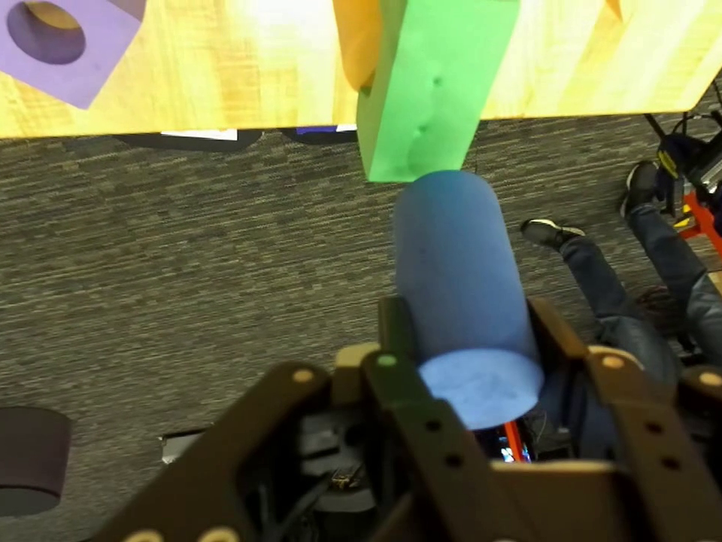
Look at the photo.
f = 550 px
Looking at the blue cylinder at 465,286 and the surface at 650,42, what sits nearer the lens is the blue cylinder at 465,286.
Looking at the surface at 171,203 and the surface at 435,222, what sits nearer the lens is the surface at 435,222.
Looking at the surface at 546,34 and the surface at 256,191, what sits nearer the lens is the surface at 546,34.
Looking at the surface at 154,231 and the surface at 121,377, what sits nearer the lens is the surface at 154,231.
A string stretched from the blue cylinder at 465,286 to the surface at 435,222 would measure 0.03 m.
